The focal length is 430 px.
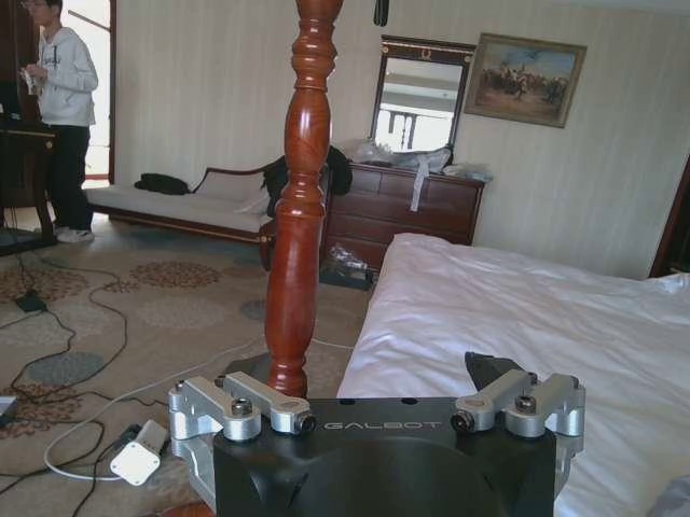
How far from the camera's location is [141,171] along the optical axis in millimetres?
4023

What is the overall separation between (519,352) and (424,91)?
314.3 centimetres

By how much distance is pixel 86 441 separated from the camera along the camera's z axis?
1.26 m

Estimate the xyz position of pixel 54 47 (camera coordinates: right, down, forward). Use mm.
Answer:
(-1988, -1471, 2863)

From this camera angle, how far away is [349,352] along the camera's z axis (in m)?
2.13

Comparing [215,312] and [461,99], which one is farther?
[461,99]

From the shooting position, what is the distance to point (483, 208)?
3.67 metres

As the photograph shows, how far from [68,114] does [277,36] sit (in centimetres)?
174.6

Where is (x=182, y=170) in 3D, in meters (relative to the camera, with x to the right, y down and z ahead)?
(-1.537, -0.875, 3.961)

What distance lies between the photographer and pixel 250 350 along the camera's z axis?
1972 millimetres

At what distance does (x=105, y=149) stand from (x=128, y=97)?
2.299ft

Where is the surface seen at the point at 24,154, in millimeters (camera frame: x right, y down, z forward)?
(-2238, -760, 2919)

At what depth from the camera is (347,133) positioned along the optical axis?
365.1 cm

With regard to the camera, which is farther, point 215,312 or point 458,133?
point 458,133

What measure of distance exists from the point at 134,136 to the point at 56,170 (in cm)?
103.5

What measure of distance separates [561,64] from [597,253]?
1.59 metres

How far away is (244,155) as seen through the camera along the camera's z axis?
3.85m

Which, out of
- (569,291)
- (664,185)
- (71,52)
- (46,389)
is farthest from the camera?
(664,185)

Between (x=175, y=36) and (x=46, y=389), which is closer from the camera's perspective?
(x=46, y=389)

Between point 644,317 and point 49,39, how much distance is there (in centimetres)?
372.3

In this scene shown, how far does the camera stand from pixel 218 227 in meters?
3.24

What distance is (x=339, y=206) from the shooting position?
10.971 feet

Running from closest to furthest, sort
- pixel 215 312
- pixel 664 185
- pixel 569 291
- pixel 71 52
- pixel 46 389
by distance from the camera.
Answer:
pixel 569 291, pixel 46 389, pixel 215 312, pixel 71 52, pixel 664 185
